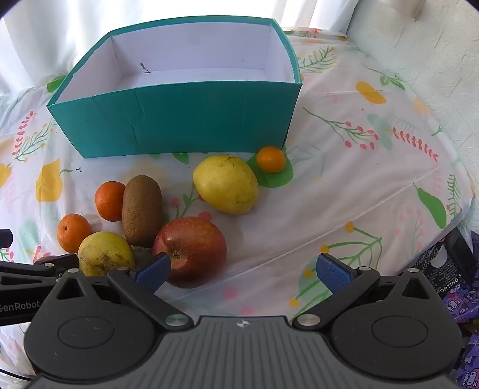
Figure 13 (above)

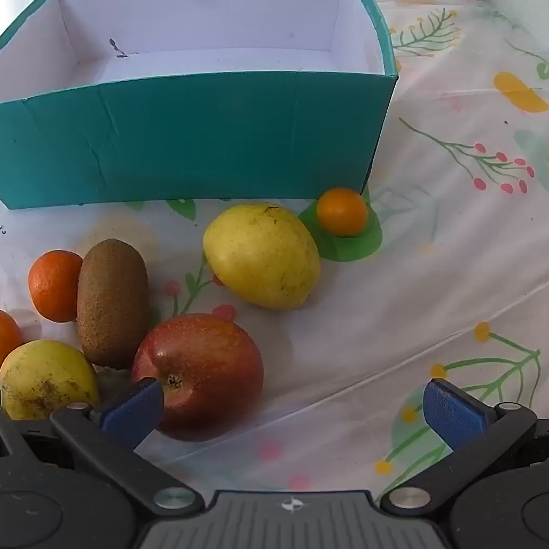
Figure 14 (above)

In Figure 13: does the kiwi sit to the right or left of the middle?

Left.

